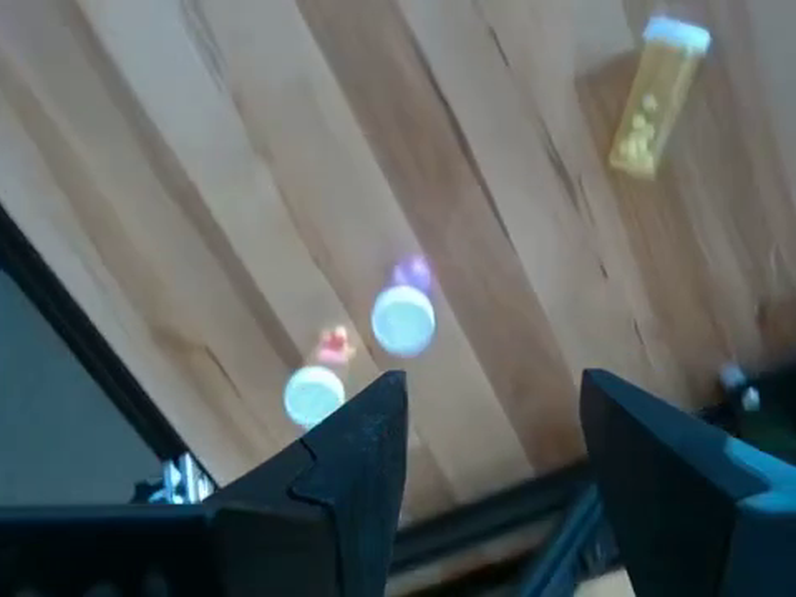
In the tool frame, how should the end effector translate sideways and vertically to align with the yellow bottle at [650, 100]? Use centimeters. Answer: 8.5 to the right; 5.5 up
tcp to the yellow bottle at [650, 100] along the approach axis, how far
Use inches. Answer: 7.1
